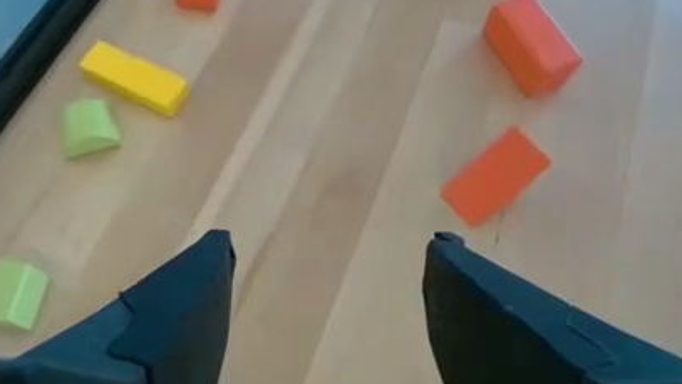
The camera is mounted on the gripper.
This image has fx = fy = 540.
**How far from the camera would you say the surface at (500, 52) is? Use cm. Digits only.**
38.6

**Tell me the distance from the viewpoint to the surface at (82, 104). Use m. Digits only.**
0.326

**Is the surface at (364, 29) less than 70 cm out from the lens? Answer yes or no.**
yes

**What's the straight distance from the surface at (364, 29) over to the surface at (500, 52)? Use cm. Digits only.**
9.5

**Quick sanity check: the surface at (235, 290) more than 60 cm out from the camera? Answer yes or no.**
no

